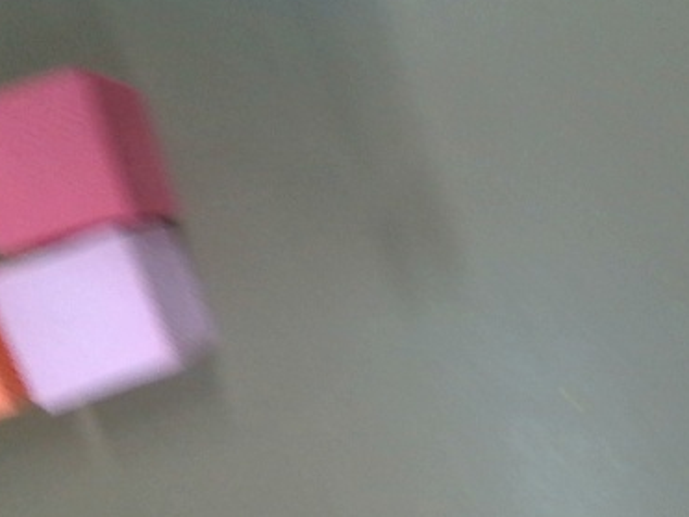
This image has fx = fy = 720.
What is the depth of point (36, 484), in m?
0.372
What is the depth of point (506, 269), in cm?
35.2
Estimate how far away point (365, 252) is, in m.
0.350
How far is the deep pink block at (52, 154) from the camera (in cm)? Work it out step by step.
Physical size ≈ 6.2 cm
Edge pixels: (32, 78), (74, 232)
Apparent size = √((74 − 32)² + (232 − 78)²) = 160 px
Distance = focal length × physical size ÷ apparent size = 720 × 6.2 ÷ 160 = 27.9 cm
